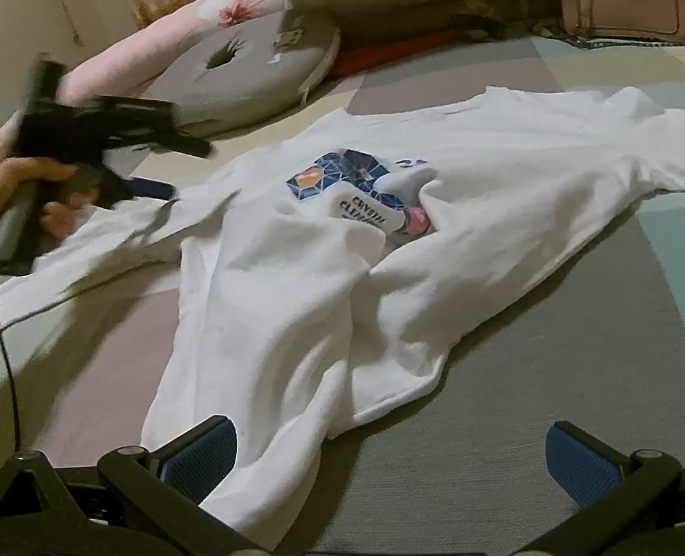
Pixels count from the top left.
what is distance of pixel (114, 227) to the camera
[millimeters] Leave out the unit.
507

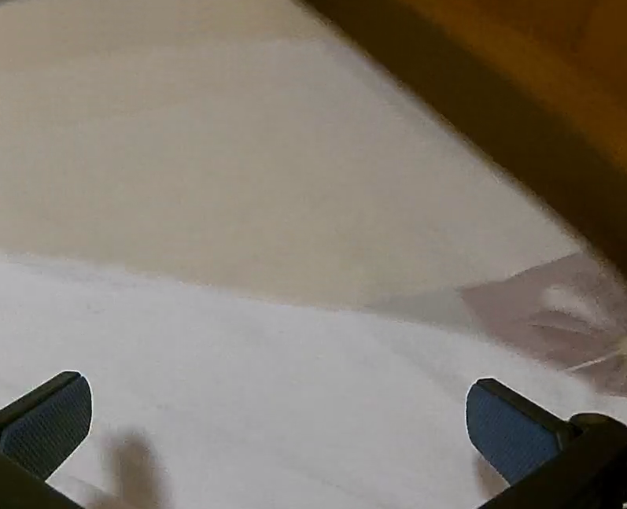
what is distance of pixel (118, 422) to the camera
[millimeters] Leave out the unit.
160

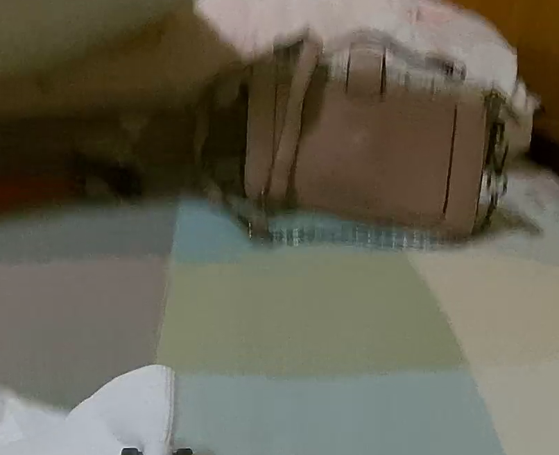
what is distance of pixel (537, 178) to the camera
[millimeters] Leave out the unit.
591

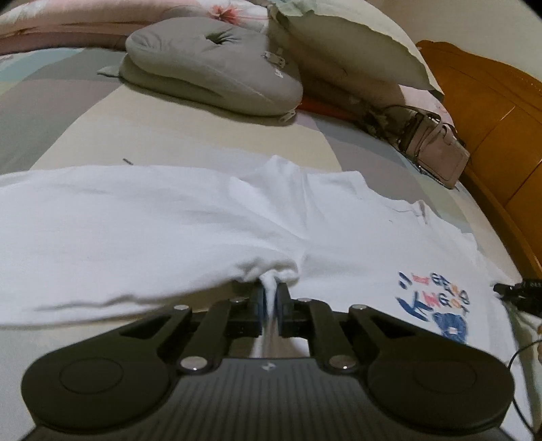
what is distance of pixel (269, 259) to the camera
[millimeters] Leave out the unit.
152

